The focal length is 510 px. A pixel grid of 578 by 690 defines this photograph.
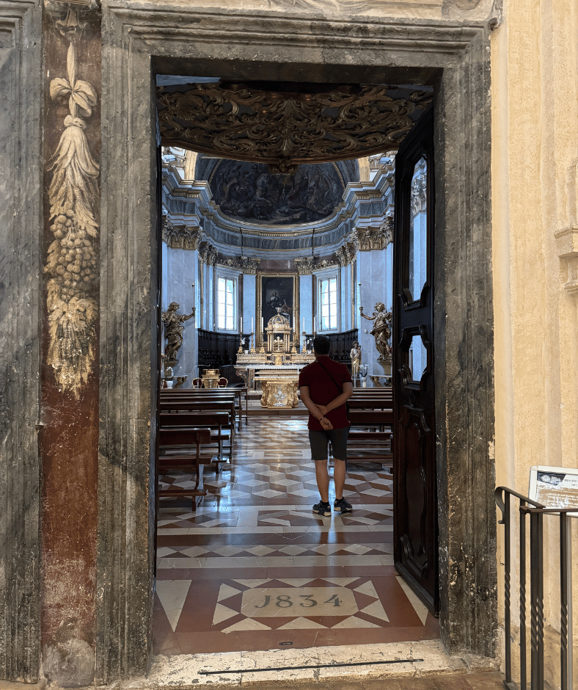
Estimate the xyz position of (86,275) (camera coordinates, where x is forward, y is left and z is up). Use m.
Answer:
(2.38, 0.94, 0.32)

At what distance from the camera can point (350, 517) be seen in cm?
446

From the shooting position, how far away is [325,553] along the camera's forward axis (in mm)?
3662

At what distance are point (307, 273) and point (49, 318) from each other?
836 inches

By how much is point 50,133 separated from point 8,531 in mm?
1820

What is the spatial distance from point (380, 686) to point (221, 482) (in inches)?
146

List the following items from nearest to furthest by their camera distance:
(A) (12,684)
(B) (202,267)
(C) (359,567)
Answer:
(A) (12,684) → (C) (359,567) → (B) (202,267)

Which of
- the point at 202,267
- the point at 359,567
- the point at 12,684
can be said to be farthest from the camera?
the point at 202,267

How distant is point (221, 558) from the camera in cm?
358

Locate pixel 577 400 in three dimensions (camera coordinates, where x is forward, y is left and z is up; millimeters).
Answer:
(2275, -1288, -247)

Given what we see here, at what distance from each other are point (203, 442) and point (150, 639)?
2.70 meters

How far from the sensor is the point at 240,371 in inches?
776

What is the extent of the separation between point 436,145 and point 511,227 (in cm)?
58

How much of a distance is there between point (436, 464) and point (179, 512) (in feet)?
9.51

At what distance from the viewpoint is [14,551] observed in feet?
7.39

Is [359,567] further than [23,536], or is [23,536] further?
[359,567]

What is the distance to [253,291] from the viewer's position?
23.2 meters

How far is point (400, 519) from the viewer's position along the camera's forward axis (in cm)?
339

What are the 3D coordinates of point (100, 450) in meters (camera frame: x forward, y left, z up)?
(2.32, 0.86, -0.48)

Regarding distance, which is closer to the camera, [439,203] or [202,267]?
[439,203]

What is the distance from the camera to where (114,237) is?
2348mm

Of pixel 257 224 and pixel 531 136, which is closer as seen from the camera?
pixel 531 136

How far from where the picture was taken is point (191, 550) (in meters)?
3.73
